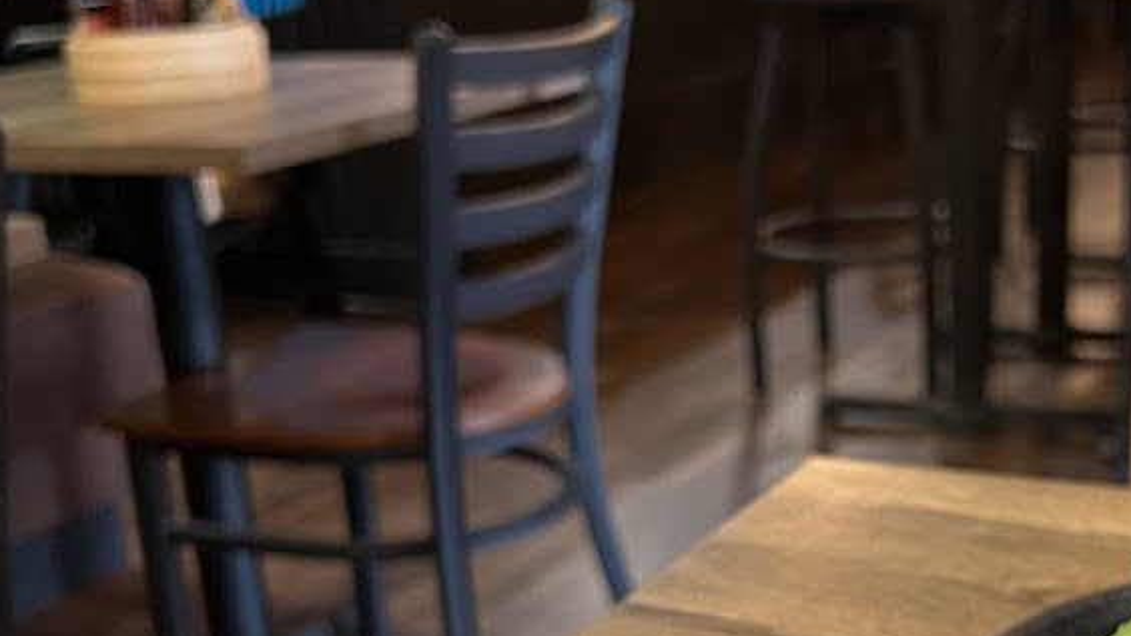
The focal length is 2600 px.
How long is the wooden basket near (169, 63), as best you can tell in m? 0.22
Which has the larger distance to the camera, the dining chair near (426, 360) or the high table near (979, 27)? high table
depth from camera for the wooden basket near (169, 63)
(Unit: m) 2.90
